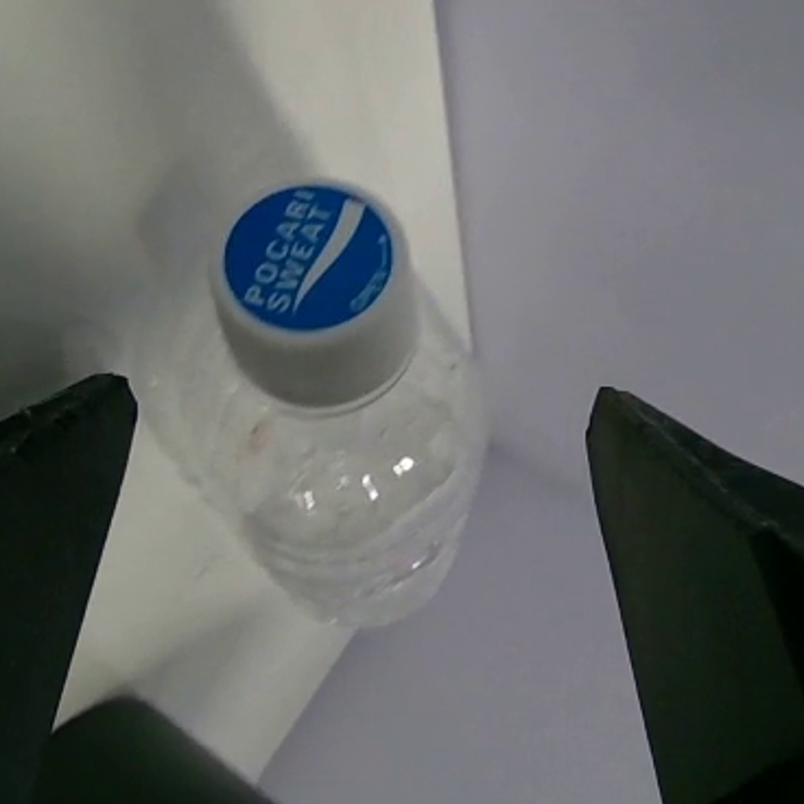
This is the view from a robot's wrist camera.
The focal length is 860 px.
* **lateral move to align with the labelled bottle near (x=306, y=387):** 6 millimeters left.
